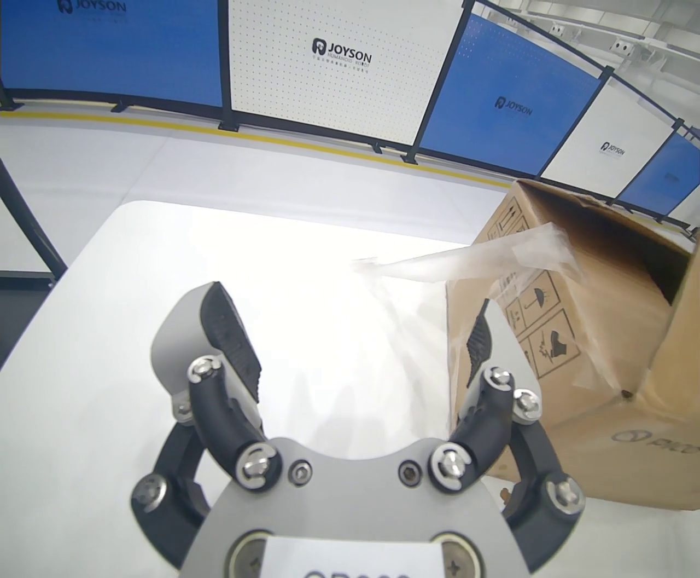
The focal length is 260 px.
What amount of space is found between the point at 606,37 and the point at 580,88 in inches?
57.99

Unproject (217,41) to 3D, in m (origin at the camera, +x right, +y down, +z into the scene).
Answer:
(-0.883, -1.556, 1.531)

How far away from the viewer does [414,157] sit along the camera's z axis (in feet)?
7.613

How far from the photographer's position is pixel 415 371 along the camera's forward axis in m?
0.279

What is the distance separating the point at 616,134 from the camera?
2385mm

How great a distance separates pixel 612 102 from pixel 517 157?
977 mm

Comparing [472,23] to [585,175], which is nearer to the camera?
[472,23]

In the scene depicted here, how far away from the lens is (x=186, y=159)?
1.519 m

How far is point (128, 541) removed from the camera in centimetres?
14.8

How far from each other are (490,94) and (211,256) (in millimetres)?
2631

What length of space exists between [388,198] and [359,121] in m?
0.774

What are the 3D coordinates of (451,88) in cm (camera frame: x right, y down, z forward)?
(73.9, -156.3, 196.7)

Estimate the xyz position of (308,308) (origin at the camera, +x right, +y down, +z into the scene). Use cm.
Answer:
(-5.5, 2.3, 29.7)

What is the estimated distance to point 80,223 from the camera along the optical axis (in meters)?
1.031

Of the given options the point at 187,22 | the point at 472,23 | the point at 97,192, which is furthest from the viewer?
the point at 472,23

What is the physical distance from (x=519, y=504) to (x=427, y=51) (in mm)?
2470

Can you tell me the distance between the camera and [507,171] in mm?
2594

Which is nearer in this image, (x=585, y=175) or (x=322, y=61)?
(x=322, y=61)

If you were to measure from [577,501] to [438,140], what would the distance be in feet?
8.760

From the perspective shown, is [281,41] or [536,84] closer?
[281,41]

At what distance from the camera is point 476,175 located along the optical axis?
2.507m

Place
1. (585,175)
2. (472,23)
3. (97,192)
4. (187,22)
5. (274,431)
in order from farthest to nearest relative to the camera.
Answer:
1. (585,175)
2. (472,23)
3. (187,22)
4. (97,192)
5. (274,431)

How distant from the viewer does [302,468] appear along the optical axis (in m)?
0.062
